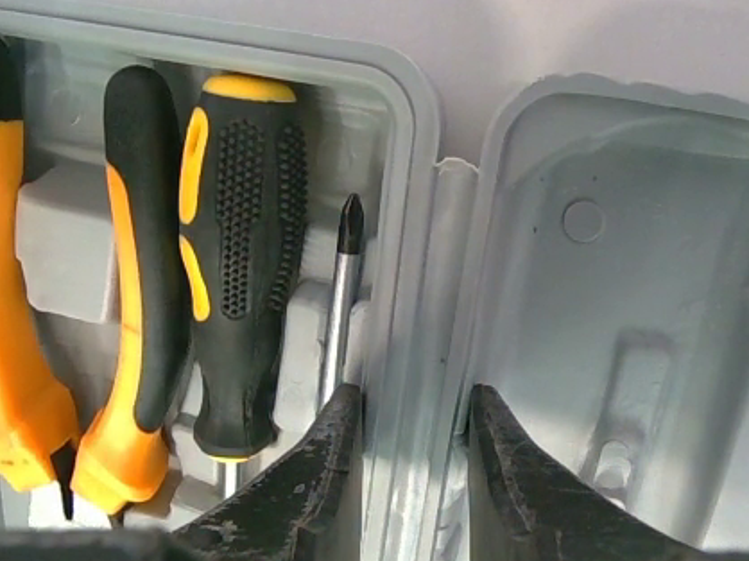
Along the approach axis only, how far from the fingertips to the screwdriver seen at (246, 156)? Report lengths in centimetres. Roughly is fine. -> 2 centimetres
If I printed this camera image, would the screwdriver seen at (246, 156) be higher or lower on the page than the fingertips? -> higher
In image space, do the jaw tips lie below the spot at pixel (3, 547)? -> no
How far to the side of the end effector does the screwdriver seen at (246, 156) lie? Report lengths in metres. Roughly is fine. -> 0.03 metres left
